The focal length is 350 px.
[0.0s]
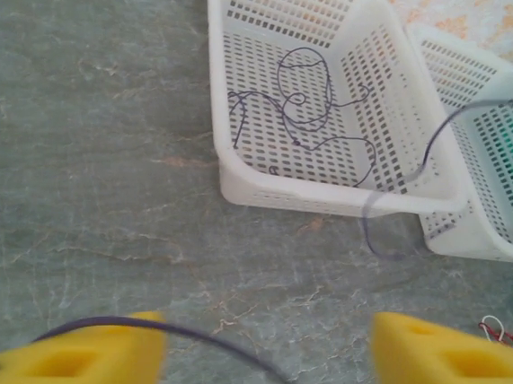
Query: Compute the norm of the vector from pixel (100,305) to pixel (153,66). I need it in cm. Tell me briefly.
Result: Straight-line distance, pixel (100,305) to pixel (153,66): 26.6 cm.
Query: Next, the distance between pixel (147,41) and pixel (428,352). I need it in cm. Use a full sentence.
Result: Measured point to point, pixel (147,41) and pixel (428,352) are 44.2 cm apart.
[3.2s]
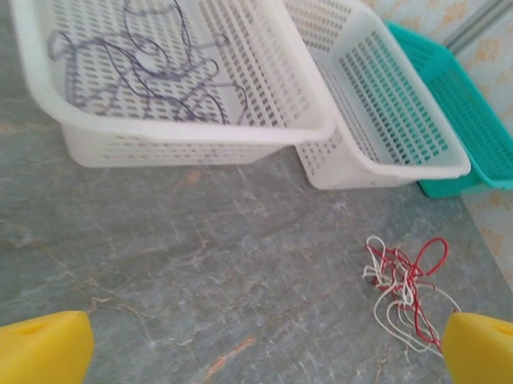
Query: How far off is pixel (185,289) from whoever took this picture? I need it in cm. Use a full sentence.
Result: From where the picture was taken, pixel (185,289) is about 30.0 cm away.
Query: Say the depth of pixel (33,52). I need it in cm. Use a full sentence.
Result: The distance between the lens and pixel (33,52) is 21.5 cm.
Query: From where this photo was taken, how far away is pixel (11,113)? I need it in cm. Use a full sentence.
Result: Relative to the camera, pixel (11,113) sits at a depth of 29.9 cm.
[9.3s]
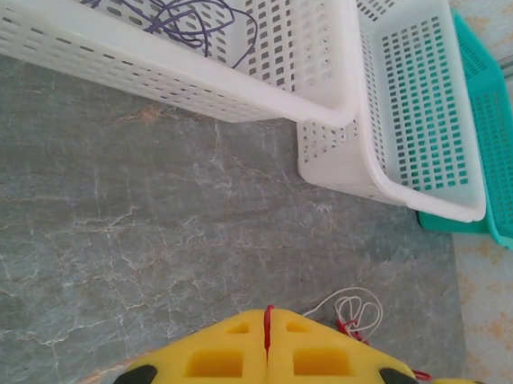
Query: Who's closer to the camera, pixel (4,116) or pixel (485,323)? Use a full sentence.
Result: From the camera's viewpoint, the closer of pixel (4,116) and pixel (485,323) is pixel (4,116).
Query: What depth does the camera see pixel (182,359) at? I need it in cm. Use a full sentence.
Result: The depth of pixel (182,359) is 6.6 cm.
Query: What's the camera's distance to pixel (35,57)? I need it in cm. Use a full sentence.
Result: From where the picture was taken, pixel (35,57) is about 20.3 cm away.
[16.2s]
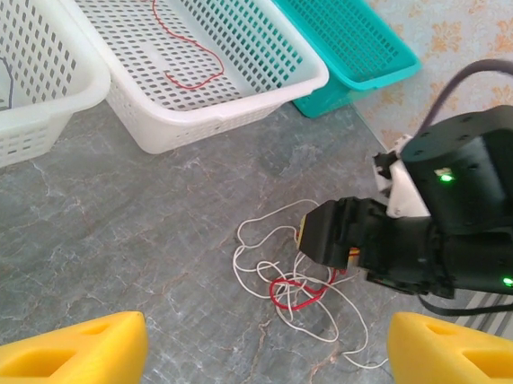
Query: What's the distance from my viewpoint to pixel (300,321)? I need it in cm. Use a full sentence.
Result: The camera depth at pixel (300,321) is 35.6 cm.
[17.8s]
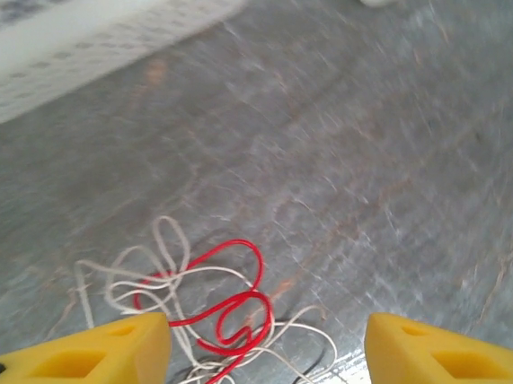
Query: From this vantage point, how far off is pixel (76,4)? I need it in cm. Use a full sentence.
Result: The range from the camera to pixel (76,4) is 13.2 cm.
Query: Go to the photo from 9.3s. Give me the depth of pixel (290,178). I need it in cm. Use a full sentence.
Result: Looking through the camera, pixel (290,178) is about 35.3 cm away.
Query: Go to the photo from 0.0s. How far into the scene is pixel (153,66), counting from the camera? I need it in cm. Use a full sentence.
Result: The camera is separated from pixel (153,66) by 40.5 cm.
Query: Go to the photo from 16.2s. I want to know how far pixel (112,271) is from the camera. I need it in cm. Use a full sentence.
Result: In camera coordinates, pixel (112,271) has a depth of 30.2 cm.
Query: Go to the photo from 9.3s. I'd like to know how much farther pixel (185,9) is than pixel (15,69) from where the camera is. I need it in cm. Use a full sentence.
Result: How much farther pixel (185,9) is than pixel (15,69) from the camera: 8.9 cm.
